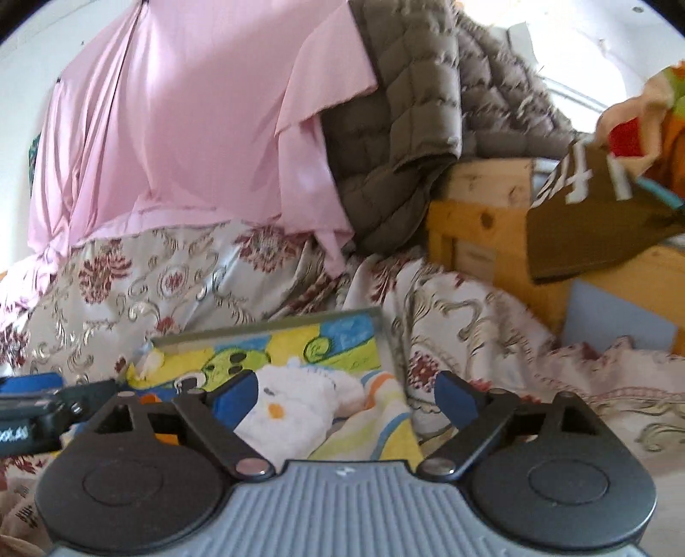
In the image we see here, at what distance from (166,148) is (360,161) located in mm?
596

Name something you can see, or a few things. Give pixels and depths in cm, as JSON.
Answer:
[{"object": "brown printed cloth", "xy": [600, 214], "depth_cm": 20.7}, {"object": "white fluffy plush", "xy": [300, 407], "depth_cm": 20.8}]

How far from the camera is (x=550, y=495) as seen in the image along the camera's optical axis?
0.125ft

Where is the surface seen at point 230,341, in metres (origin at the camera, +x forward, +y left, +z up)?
(0.423, 0.163, -0.062)

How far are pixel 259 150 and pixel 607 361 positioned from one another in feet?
3.045

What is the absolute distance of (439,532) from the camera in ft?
0.116

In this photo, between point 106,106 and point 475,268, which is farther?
point 106,106

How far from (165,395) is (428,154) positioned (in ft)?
1.626

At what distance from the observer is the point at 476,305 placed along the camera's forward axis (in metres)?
0.291

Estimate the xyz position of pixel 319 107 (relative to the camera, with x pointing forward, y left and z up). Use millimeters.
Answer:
(571, 57, 394)

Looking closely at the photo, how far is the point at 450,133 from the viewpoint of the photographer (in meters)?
0.406

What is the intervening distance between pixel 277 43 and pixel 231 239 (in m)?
0.732

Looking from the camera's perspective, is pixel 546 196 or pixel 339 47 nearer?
pixel 546 196

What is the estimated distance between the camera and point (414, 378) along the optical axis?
0.890 ft

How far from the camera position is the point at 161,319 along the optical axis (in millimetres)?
455

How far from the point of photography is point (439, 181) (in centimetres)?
54.1

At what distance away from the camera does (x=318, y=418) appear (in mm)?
199

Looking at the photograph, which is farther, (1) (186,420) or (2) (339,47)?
(2) (339,47)
